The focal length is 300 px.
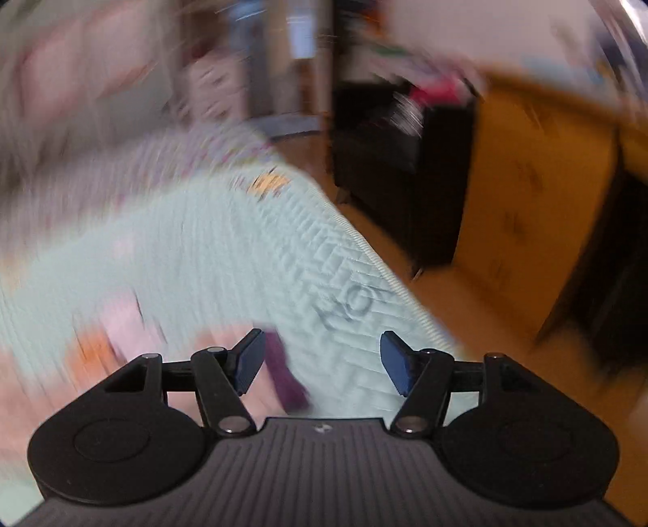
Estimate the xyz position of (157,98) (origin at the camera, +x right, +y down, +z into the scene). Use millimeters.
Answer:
(-1127, -1114, 1560)

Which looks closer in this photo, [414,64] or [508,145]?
[508,145]

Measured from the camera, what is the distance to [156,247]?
1.015 ft

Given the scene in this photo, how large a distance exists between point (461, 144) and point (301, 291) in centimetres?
75.5

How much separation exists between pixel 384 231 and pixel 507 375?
3.931 ft

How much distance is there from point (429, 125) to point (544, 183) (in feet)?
1.132

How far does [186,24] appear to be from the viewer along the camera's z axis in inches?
52.05

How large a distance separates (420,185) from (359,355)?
0.756 m

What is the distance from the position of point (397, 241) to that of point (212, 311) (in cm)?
95.7

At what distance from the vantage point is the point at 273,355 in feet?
0.700

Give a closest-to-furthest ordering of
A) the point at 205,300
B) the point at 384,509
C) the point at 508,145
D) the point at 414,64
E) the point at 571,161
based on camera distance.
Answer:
the point at 384,509, the point at 205,300, the point at 571,161, the point at 508,145, the point at 414,64

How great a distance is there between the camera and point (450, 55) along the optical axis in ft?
4.083

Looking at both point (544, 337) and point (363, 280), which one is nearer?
point (363, 280)

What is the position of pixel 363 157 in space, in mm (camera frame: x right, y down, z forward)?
(142, -418, 1118)

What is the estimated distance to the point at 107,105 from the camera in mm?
1404

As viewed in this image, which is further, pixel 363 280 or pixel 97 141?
pixel 97 141

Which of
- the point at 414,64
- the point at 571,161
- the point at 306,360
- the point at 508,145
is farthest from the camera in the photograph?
the point at 414,64

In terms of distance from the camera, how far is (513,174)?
665mm

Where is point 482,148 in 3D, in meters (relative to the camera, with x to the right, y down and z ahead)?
(0.450, -0.335, 0.739)

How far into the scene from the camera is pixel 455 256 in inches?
38.54

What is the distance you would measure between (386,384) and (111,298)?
0.864 feet

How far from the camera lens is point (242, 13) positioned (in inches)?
65.62

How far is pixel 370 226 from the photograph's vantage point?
1333 millimetres
